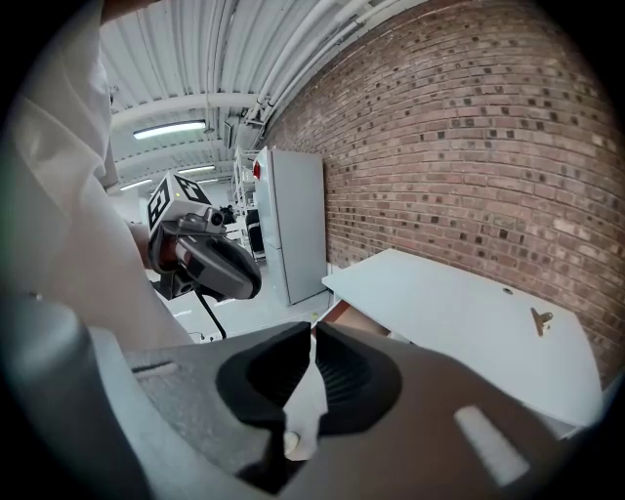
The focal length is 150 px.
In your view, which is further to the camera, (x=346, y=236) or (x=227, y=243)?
(x=346, y=236)

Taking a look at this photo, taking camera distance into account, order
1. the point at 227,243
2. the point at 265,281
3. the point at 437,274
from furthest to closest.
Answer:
the point at 265,281 > the point at 437,274 > the point at 227,243

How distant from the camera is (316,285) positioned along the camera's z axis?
1707 millimetres

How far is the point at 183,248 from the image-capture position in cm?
13.5

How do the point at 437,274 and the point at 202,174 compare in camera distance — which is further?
the point at 202,174

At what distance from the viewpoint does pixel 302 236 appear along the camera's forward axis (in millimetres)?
1416

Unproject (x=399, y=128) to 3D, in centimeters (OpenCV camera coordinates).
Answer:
(54.1, -75.9, 69.1)

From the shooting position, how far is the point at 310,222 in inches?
55.82

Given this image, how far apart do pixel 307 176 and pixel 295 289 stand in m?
1.139

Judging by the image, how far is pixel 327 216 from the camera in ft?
5.082

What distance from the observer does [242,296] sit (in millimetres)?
142

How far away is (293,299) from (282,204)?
0.992 metres

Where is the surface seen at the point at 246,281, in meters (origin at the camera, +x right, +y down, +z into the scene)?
(-0.068, 0.033, 0.142)

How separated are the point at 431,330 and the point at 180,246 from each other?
22.88 inches

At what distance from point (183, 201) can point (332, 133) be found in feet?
4.923

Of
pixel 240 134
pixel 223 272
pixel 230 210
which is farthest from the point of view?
pixel 230 210

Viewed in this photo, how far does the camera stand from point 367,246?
3.877 ft

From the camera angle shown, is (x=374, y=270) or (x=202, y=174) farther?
(x=202, y=174)

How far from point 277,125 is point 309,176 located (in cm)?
176.7

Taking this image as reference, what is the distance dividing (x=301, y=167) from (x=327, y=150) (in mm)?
354

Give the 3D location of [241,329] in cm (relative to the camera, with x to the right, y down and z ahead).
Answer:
(-69.4, 77.6, 125.2)

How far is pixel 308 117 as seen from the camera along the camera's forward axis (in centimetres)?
138.5

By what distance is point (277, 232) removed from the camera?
1.271m
